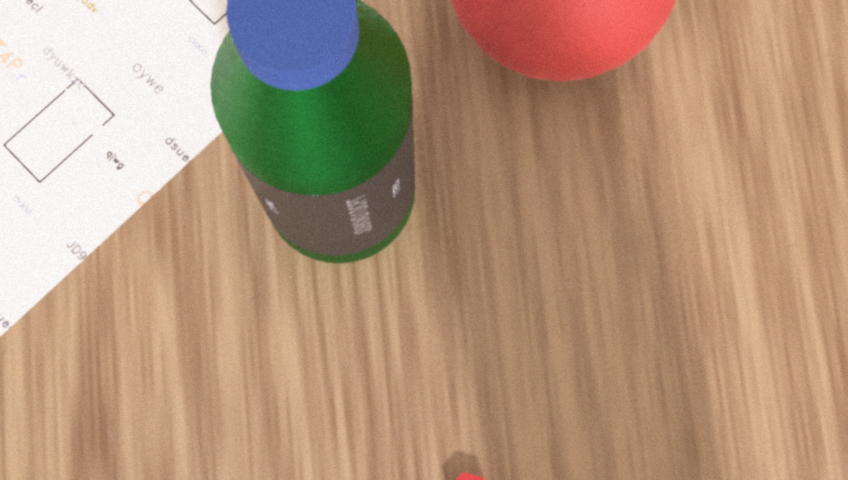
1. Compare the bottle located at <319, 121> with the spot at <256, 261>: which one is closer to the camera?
The bottle located at <319, 121>
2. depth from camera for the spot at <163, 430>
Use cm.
Approximately 42.3 cm
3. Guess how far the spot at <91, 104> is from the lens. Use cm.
Approximately 44.8 cm
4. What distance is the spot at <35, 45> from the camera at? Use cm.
Approximately 45.3 cm
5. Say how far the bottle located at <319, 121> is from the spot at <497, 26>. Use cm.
Approximately 11.3 cm
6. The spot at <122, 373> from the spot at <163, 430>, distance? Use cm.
Approximately 2.5 cm
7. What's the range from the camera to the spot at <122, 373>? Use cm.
Approximately 42.7 cm
